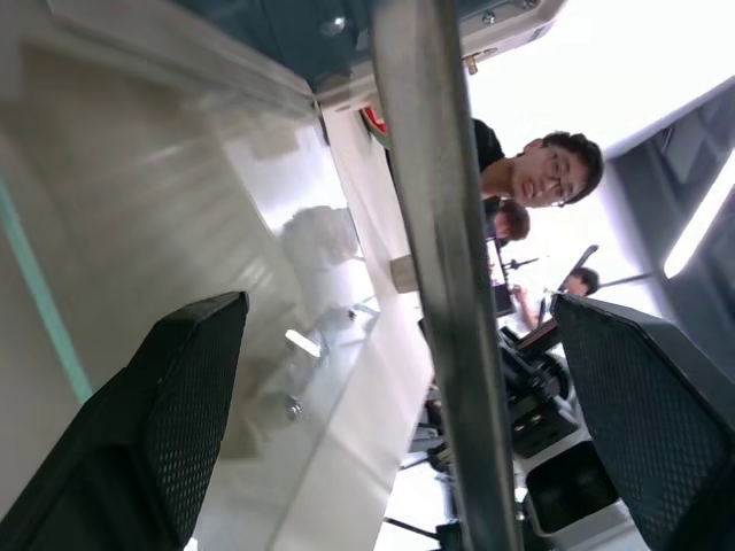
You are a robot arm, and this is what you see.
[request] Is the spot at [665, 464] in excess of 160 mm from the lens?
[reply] Nope.
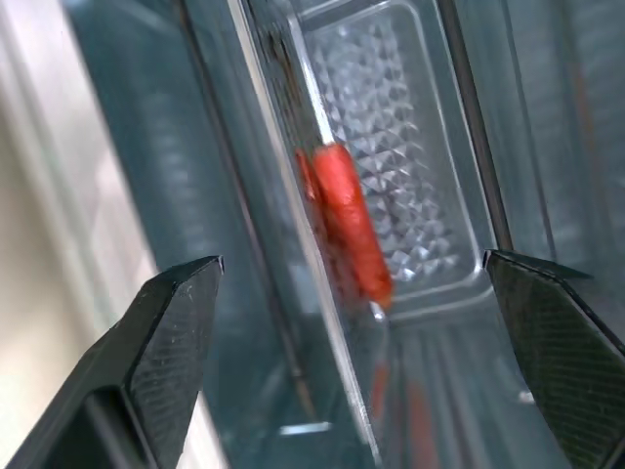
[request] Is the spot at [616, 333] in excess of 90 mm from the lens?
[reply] Nope.
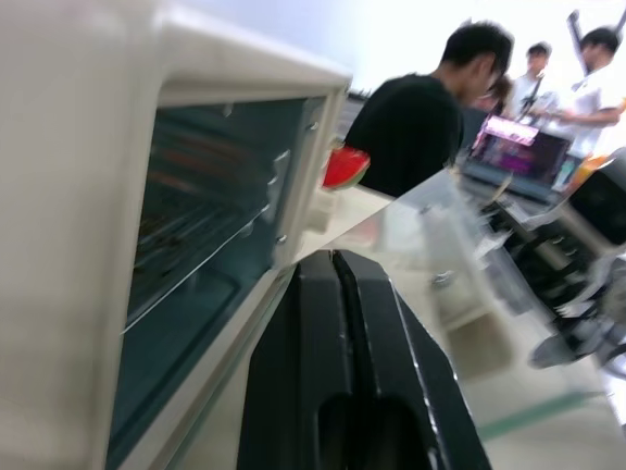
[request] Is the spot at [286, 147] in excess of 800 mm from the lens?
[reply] Nope.
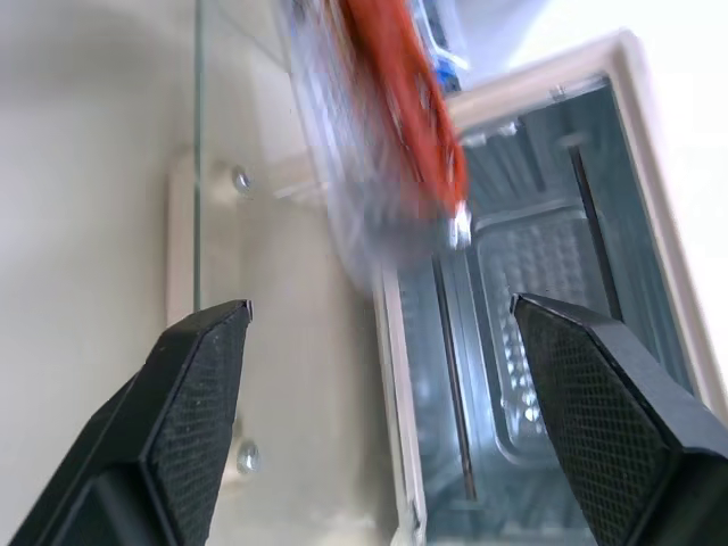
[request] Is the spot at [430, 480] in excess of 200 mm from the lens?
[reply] Yep.
